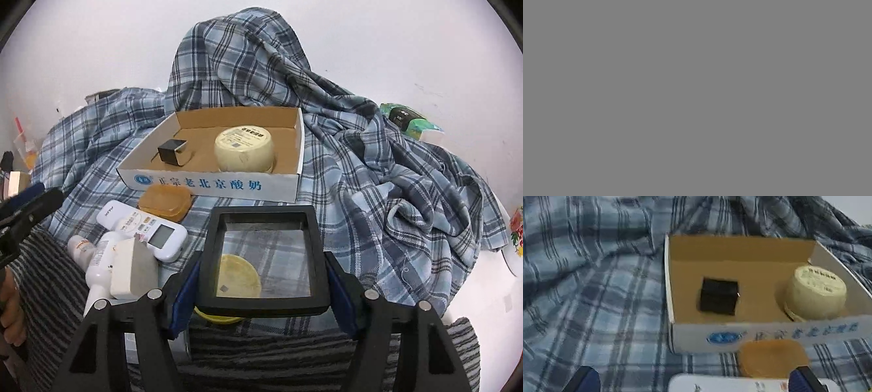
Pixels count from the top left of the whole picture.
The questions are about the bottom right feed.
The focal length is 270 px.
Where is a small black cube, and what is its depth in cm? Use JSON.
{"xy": [717, 296], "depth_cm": 28.3}
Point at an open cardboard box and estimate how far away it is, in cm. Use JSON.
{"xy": [783, 336], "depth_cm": 24.5}
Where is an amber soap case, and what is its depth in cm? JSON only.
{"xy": [771, 358], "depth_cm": 22.9}
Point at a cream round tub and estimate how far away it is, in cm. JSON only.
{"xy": [816, 294], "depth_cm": 26.2}
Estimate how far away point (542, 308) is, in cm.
28.0
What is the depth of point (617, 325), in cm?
27.3
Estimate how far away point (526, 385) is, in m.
0.181
